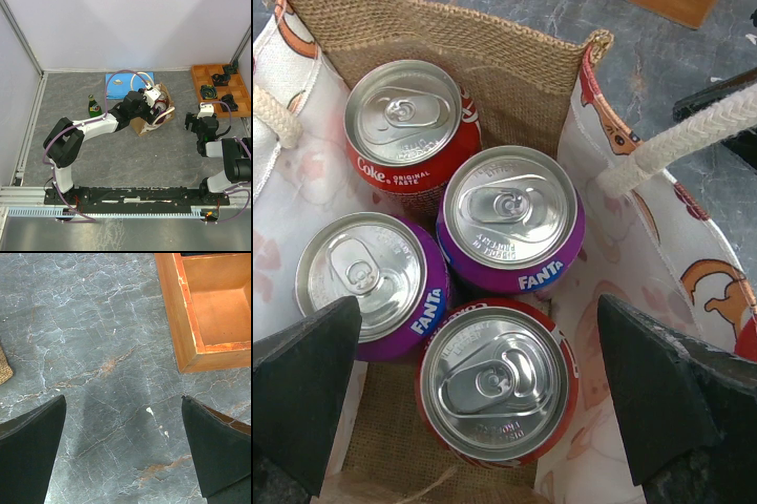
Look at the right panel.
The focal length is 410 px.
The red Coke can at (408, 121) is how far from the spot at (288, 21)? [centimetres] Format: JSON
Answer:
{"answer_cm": 5.8}
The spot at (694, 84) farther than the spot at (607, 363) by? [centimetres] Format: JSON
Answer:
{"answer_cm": 16.9}
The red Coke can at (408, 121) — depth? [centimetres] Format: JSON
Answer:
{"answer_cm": 17.8}
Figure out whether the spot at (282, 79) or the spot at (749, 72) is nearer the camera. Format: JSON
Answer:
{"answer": "spot at (282, 79)"}
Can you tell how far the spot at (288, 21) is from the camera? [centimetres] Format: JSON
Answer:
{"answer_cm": 15.0}
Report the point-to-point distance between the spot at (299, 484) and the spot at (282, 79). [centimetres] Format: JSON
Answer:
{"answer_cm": 14.3}
